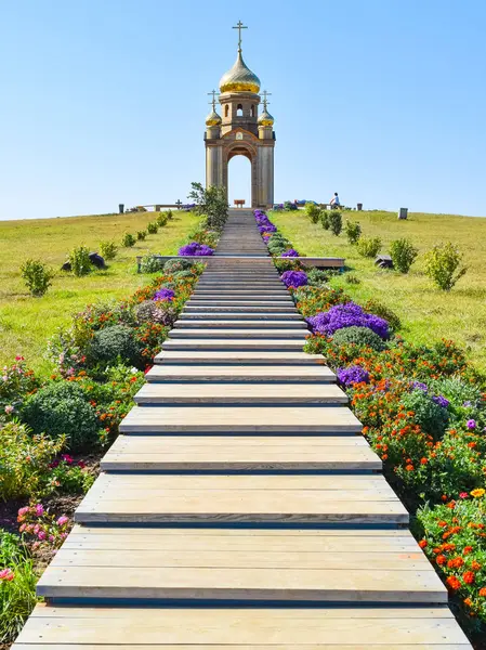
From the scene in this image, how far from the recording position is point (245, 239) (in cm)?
2661

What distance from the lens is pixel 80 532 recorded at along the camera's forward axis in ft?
15.5

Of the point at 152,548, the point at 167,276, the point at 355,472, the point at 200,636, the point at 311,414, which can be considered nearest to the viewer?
the point at 200,636

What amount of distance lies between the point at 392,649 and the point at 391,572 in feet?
2.26

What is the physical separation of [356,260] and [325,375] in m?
15.5

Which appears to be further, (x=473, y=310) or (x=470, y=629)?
(x=473, y=310)

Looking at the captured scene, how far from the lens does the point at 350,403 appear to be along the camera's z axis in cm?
773

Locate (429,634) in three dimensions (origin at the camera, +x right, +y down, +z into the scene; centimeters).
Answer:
(124, 205, 370)

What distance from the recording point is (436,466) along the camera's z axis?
6047 mm

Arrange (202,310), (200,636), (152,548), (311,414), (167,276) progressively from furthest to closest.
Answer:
(167,276)
(202,310)
(311,414)
(152,548)
(200,636)

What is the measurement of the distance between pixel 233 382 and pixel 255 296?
6527 mm

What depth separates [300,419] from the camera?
6.84m

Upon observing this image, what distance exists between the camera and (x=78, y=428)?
22.6 ft

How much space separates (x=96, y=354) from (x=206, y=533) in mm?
5678

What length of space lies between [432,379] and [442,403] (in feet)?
4.00

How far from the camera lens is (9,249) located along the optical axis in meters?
32.3

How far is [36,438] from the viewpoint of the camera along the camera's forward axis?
6.29 m

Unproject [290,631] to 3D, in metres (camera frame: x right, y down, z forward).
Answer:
(0.32, 2.03, 3.69)

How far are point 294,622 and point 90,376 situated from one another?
6.26 metres

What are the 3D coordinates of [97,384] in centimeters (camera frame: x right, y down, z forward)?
(-221, 90, 849)

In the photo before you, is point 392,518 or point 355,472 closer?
point 392,518

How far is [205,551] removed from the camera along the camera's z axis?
4.38 meters

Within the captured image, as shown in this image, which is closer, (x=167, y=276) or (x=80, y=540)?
(x=80, y=540)
